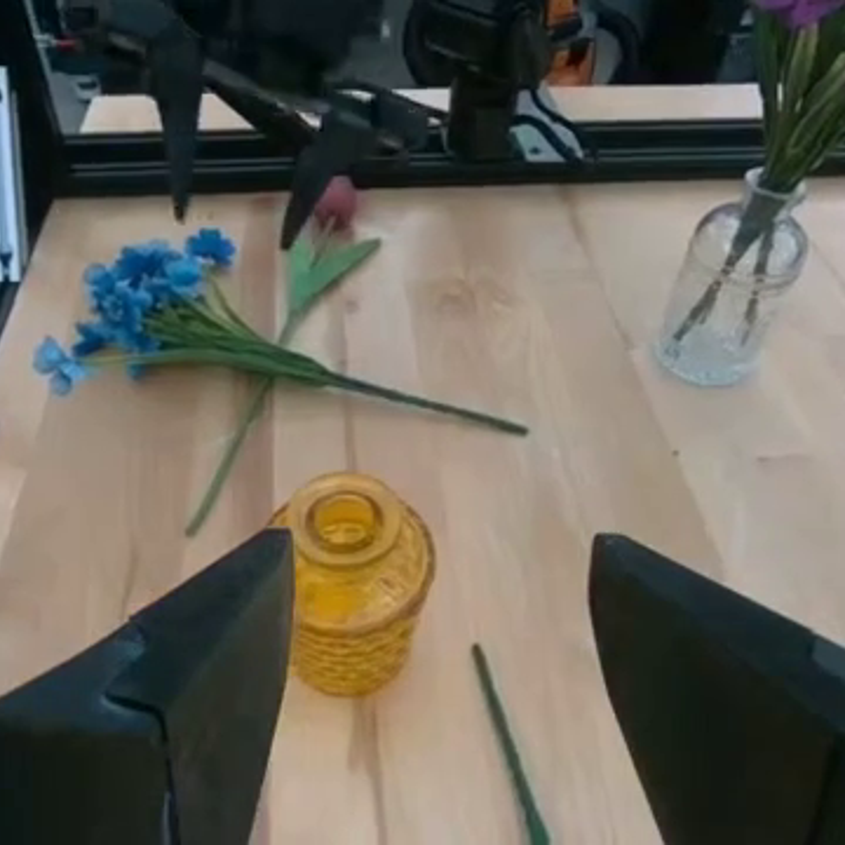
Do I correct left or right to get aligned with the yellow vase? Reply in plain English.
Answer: Compared with the jaws, the yellow vase is off to the left.
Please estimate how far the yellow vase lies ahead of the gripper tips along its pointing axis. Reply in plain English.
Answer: Looking down the gripper's axis, the fingertips are behind the yellow vase by 157 mm.
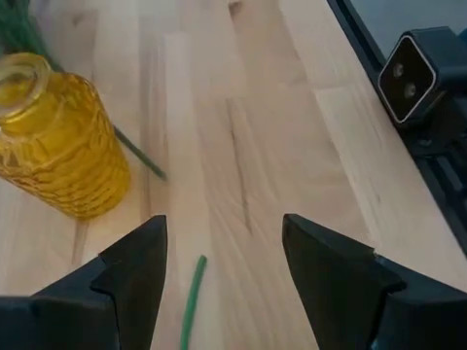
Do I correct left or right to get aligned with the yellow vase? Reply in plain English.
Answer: Compared with the jaws, the yellow vase is off to the left.
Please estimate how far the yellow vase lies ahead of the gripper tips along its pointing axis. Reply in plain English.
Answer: Looking down the gripper's axis, the fingertips are behind the yellow vase by 54 mm.
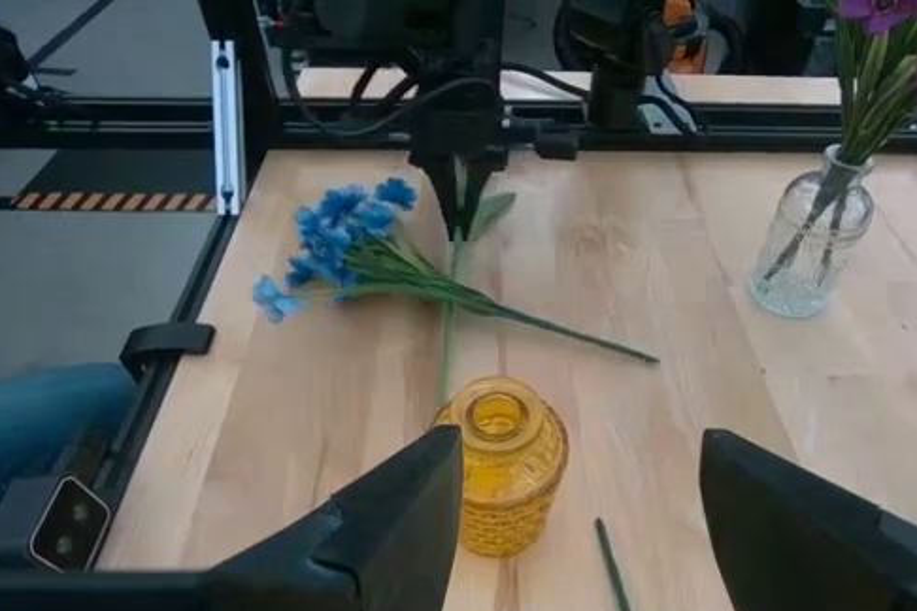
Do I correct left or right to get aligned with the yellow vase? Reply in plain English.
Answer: Compared with the jaws, the yellow vase is off to the left.
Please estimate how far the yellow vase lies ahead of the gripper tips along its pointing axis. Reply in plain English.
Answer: Looking down the gripper's axis, the fingertips are behind the yellow vase by 159 mm.
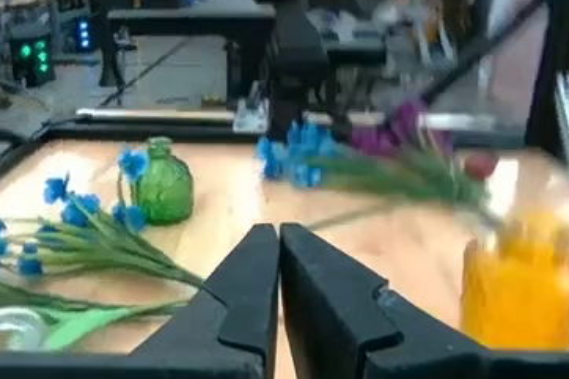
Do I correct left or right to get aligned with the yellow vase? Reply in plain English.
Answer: Compared with the jaws, the yellow vase is off to the right.
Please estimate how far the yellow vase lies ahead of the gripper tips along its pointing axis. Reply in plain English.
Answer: Looking down the gripper's axis, the fingertips are behind the yellow vase by 151 mm.
